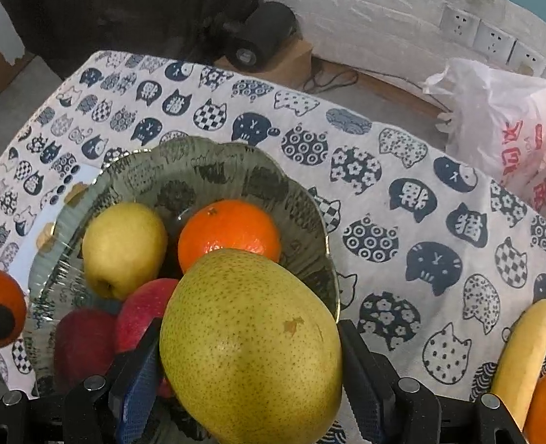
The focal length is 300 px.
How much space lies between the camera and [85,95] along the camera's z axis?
356 millimetres

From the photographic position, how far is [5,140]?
1054 mm

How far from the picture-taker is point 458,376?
15.2 cm

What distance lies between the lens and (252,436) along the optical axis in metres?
0.069

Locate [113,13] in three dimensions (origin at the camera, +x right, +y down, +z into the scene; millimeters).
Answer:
(-295, -416, 420)

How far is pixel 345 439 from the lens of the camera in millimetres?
141

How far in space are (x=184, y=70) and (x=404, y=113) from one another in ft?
2.079

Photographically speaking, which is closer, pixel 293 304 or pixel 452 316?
pixel 293 304

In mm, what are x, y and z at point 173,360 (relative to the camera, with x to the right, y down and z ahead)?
(-30, 43, 82)

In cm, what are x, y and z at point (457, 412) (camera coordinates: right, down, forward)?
(5.4, 5.2, 6.1)

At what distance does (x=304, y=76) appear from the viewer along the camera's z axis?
799mm

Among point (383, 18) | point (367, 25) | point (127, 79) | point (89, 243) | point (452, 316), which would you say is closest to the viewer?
point (452, 316)

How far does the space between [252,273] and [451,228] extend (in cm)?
16.7

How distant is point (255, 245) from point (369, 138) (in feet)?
0.450

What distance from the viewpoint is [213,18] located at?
2.097ft

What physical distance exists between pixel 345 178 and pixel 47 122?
0.428 metres

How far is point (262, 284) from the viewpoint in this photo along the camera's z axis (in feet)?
0.297

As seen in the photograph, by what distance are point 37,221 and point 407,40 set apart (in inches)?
31.88

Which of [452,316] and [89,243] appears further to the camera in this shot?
[89,243]

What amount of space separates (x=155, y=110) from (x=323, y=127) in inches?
7.64

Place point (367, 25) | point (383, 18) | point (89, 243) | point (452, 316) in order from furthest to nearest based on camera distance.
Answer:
point (367, 25), point (383, 18), point (89, 243), point (452, 316)

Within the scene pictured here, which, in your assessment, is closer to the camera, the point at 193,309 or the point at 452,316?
the point at 193,309

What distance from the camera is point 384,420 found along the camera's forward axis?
6.1cm
